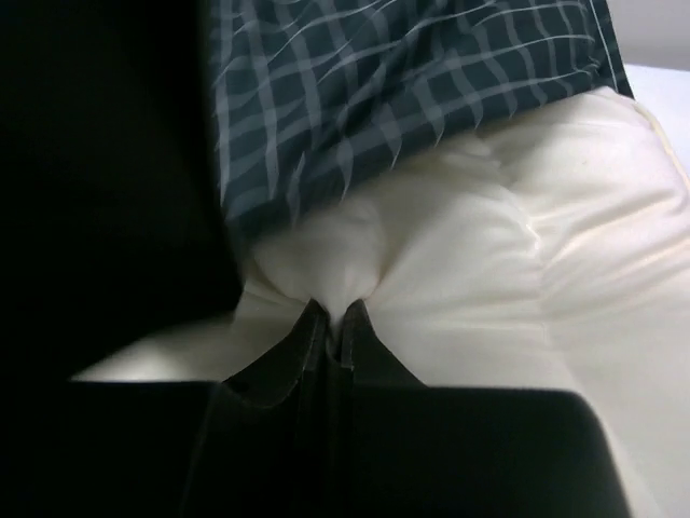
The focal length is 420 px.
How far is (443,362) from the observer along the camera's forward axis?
16.6 centimetres

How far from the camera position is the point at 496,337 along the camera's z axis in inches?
6.81

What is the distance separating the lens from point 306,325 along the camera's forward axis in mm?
118

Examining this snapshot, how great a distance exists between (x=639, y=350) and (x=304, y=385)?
159 millimetres

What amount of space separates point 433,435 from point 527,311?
0.16 metres

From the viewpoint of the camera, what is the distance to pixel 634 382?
0.17 metres

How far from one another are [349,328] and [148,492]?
0.281 ft

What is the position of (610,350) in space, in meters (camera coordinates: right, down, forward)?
(0.106, 0.038, 0.172)

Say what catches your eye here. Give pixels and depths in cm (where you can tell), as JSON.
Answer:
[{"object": "cream fabric", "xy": [330, 313], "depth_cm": 13.1}, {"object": "pillowcase", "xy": [376, 86]}]

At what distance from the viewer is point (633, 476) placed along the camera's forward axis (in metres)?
0.15

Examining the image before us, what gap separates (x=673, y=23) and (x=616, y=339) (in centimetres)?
39.0

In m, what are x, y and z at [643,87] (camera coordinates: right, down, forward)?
(0.276, -0.161, 0.397)

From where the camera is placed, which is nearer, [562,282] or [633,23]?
[562,282]

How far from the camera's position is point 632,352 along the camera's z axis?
17.2cm

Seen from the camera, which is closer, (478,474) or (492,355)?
(478,474)

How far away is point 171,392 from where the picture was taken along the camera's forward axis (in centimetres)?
3.5

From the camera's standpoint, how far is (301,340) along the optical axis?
0.10 meters
